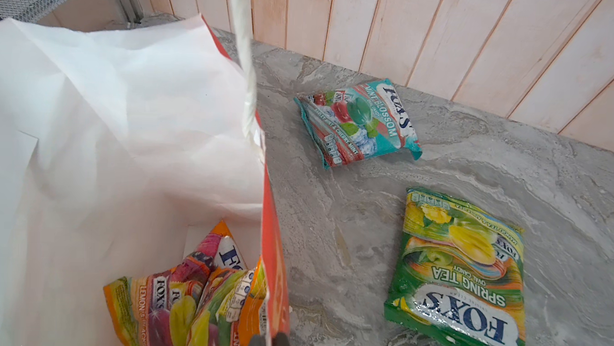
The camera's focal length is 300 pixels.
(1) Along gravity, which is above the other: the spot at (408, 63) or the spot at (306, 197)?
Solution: the spot at (408, 63)
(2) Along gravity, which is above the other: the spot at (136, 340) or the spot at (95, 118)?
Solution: the spot at (95, 118)
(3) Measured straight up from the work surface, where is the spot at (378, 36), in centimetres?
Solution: roughly 6.4 centimeters
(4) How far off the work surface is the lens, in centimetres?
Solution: roughly 35.5 centimeters
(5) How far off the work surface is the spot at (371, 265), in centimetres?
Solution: roughly 0.0 centimeters
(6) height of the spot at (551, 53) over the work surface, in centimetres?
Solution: roughly 9.8 centimeters
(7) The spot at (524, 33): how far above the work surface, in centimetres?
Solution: roughly 11.3 centimeters
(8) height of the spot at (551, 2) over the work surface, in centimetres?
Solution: roughly 14.8 centimeters
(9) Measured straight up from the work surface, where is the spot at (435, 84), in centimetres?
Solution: roughly 1.8 centimeters
